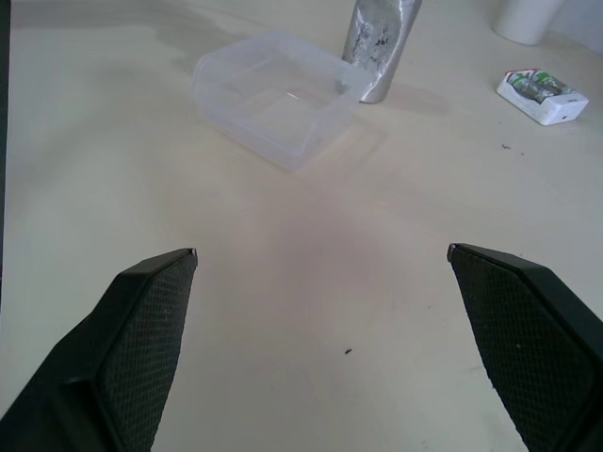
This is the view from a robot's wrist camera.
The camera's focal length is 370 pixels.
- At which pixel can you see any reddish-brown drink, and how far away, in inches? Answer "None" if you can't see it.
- None
- i need the depth for point (475, 105)
In inches, please.
- Relative to the camera, point (475, 105) sits at a depth of 15.1 inches.
- Does this frame include the box? (yes/no)
- Yes
- As seen in the photo, which lies farther from the camera: point (184, 280) or point (186, 60)?
- Between point (186, 60) and point (184, 280), the one that lies farther from the camera is point (186, 60).
